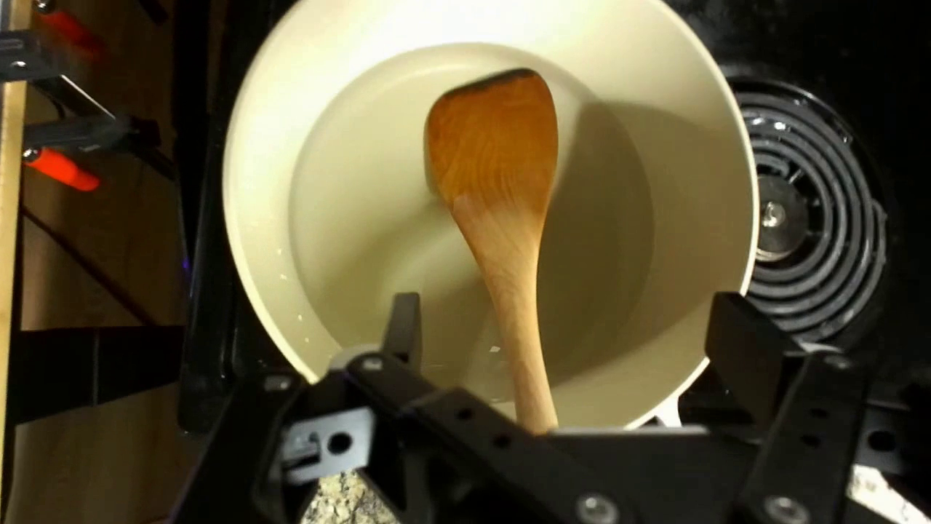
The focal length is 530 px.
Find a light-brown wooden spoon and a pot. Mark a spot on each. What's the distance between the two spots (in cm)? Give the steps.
Light-brown wooden spoon: at (492, 140), depth ~ 31.3 cm
Pot: at (347, 239), depth ~ 31.9 cm
Difference across the image ~ 10.4 cm
Depth difference = 31.9 - 31.3 = 0.6 cm
Total distance = sqrt(difference across the image**2 + depth difference**2) = sqrt(10.4**2 + 0.6**2) = 10.4 cm
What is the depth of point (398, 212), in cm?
32.9
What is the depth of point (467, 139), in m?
0.317
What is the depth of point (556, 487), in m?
0.073
